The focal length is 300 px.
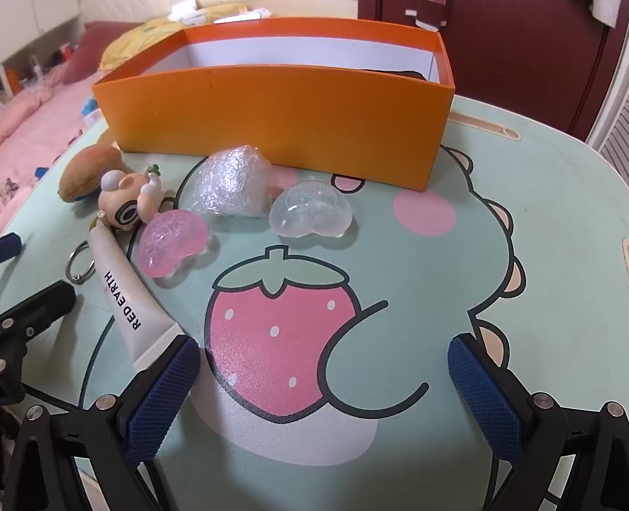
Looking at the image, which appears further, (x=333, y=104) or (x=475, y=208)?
(x=475, y=208)

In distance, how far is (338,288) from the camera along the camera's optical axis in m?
0.131

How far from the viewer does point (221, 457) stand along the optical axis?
9.1cm

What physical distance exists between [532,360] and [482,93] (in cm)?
89.8

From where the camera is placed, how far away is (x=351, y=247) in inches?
5.65

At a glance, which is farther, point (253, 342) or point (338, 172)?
point (338, 172)

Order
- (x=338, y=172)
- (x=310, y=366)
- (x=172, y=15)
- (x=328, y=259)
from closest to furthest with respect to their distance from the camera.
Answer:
(x=310, y=366)
(x=328, y=259)
(x=338, y=172)
(x=172, y=15)

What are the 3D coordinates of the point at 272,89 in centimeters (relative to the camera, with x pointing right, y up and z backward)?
(-2.1, 8.2, -13.1)

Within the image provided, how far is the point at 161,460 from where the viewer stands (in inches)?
3.46

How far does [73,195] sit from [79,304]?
0.264ft

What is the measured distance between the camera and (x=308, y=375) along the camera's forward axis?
0.110m

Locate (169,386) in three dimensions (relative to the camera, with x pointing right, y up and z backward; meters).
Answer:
(-0.047, -0.042, -0.082)

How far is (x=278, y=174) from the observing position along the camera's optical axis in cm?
17.5

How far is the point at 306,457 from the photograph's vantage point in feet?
0.301

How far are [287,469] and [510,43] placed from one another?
38.09 inches

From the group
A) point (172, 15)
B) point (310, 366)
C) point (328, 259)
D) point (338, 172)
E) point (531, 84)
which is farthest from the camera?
point (172, 15)

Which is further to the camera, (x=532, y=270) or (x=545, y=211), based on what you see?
(x=545, y=211)

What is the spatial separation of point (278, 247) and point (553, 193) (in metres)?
0.199

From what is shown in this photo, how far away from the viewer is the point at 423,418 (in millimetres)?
98

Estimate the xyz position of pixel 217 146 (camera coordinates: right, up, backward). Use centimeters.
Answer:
(-6.2, 6.9, -17.6)

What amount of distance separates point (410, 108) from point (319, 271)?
87 millimetres

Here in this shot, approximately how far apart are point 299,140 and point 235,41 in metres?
0.163

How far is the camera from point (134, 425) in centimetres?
5.9
